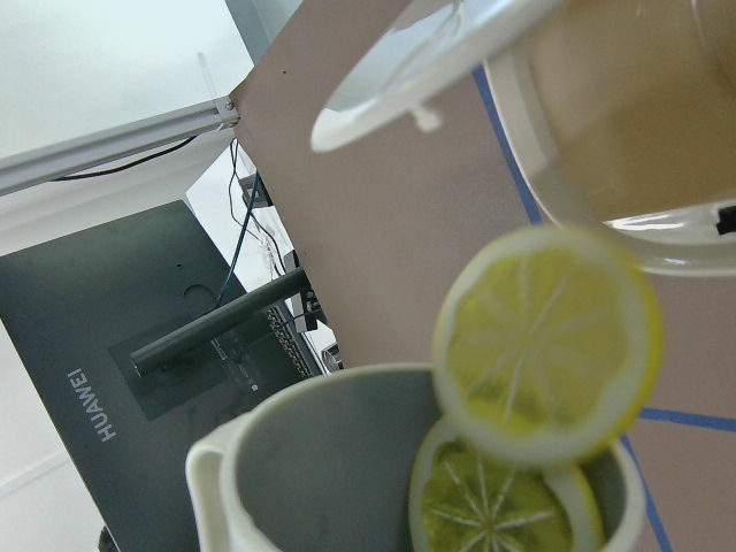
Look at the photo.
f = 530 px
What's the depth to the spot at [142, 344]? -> 76.3 centimeters.
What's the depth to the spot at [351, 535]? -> 14.7 centimeters.
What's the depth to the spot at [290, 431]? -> 13.8 centimeters.
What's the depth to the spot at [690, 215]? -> 16.8 centimeters.
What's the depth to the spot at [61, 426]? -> 68.5 centimeters.
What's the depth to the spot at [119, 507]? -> 66.3 centimeters.
